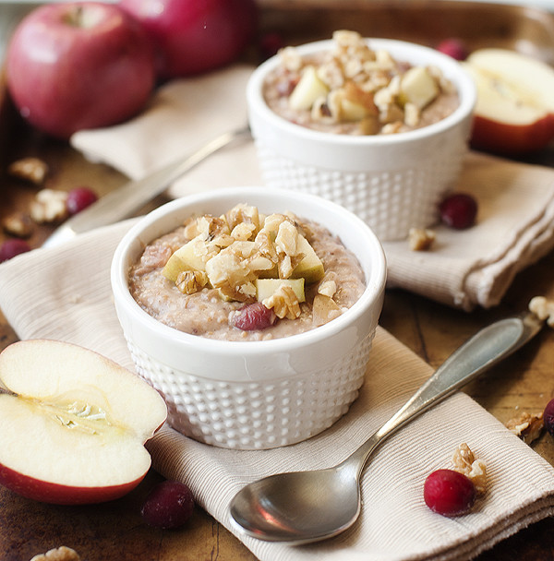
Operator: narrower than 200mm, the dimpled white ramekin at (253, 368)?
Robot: yes
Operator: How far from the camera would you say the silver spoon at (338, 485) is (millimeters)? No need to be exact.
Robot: Its depth is about 399mm.
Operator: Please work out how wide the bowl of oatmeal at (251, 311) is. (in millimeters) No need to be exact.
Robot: roughly 95mm
